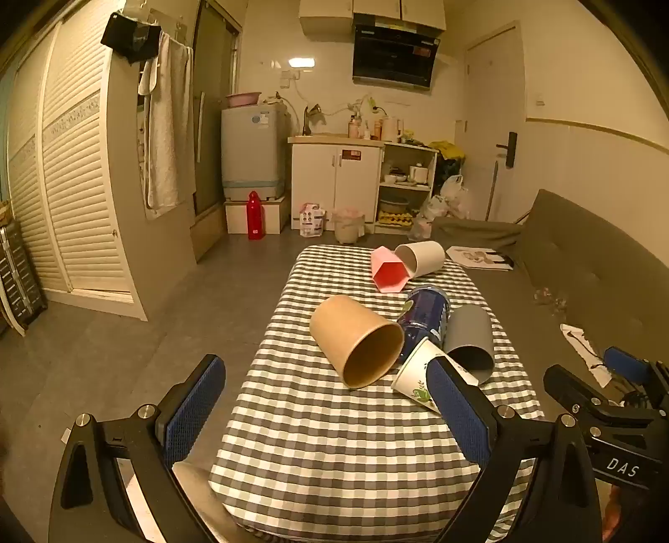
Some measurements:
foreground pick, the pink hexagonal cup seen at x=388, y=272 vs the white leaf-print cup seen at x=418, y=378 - the white leaf-print cup
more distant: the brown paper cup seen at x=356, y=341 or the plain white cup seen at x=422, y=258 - the plain white cup
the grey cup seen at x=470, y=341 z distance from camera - 10 in
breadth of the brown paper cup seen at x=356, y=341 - 3 in
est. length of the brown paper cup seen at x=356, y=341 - 5 in
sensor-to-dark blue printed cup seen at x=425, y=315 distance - 12 in
